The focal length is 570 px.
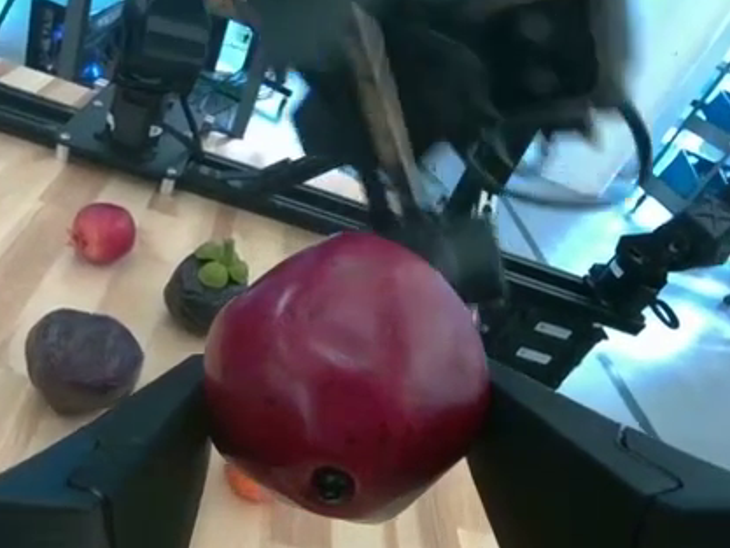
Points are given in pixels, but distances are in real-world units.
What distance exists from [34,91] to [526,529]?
69.9 cm

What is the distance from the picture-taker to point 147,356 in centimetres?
37.3

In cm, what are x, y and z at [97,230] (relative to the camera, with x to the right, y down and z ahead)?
(-20.4, -3.3, 41.0)

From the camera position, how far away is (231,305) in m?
0.092

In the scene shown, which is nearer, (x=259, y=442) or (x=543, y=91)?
(x=259, y=442)

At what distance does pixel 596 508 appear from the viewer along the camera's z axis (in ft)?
0.226

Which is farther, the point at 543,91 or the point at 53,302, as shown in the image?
the point at 53,302

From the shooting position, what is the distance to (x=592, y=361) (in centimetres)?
251.1

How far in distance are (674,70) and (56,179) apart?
419.7 cm

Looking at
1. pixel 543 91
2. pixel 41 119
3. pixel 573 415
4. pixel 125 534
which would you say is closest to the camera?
pixel 125 534

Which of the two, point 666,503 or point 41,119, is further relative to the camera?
point 41,119

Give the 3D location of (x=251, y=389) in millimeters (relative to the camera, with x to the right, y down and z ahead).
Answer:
(-17, 17, 82)

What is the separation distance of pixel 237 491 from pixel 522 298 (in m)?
0.458

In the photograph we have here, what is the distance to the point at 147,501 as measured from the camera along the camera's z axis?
65 mm

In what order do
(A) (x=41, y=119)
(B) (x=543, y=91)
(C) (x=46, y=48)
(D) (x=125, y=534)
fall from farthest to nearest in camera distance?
(C) (x=46, y=48) > (A) (x=41, y=119) > (B) (x=543, y=91) > (D) (x=125, y=534)

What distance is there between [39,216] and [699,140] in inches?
181.99

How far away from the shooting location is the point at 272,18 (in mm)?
149

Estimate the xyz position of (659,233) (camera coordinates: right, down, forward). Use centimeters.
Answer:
(32.5, -4.5, 67.8)

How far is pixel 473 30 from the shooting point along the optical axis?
20.0 cm

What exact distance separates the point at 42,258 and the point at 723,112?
4644 mm

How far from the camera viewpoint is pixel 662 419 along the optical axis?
2.345 m

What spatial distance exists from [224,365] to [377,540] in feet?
0.953

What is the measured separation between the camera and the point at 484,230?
212 mm
